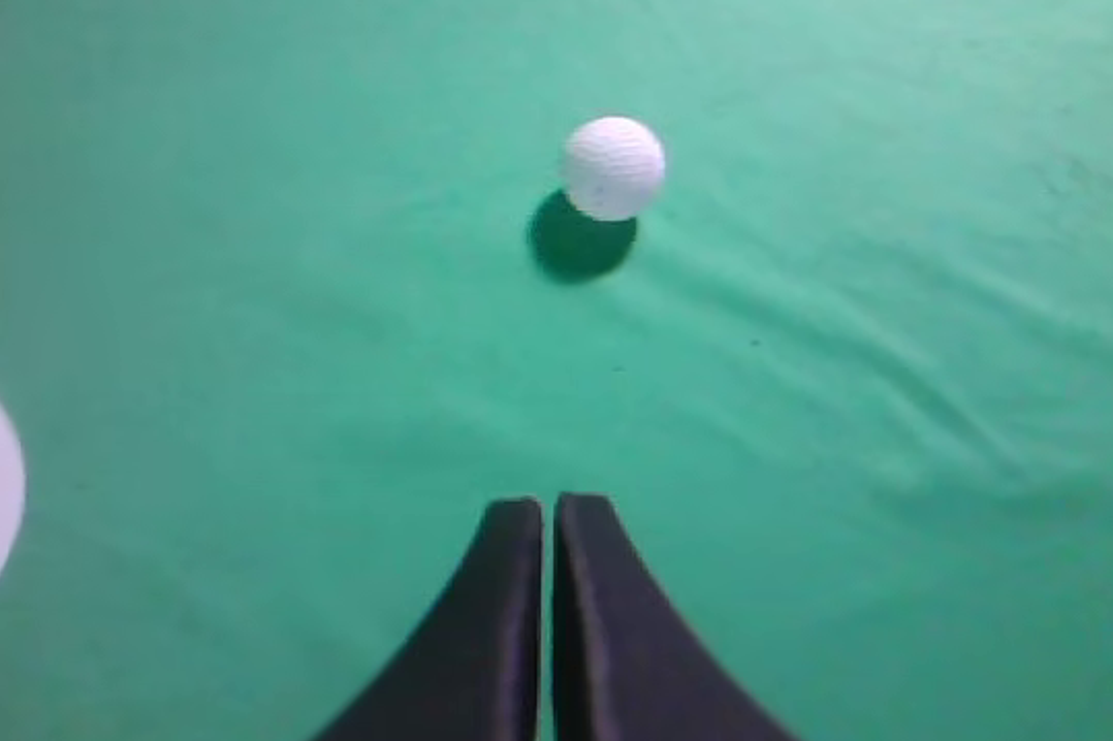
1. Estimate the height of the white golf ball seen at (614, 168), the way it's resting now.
It's 0.041 metres tall.
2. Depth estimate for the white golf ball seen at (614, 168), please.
That's 0.370 metres.
